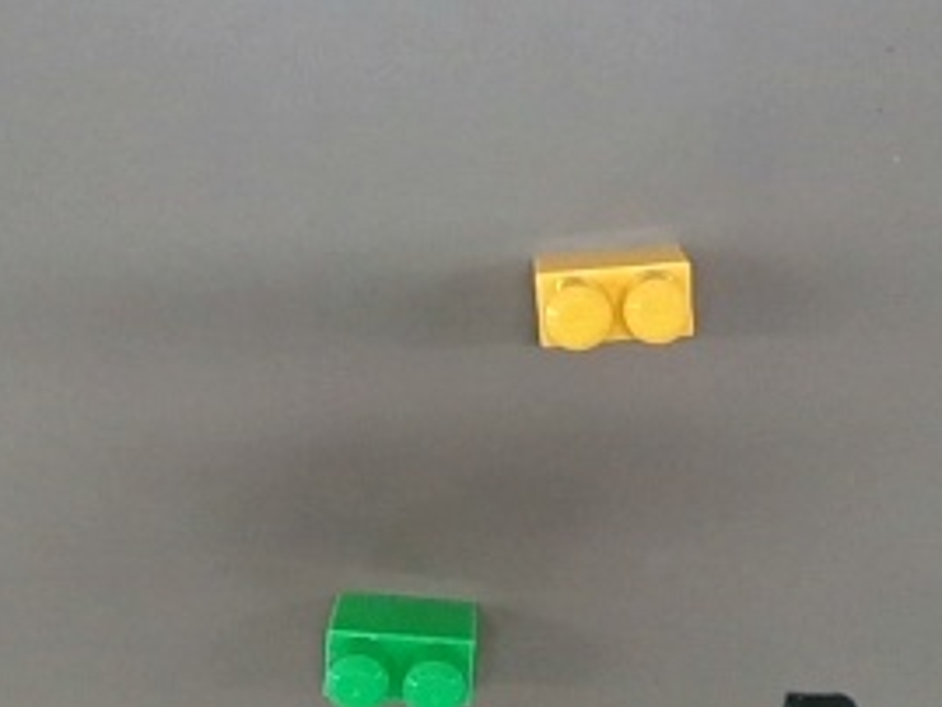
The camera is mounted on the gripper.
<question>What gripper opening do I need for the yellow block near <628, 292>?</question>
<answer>35 mm</answer>
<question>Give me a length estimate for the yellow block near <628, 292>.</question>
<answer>61 mm</answer>
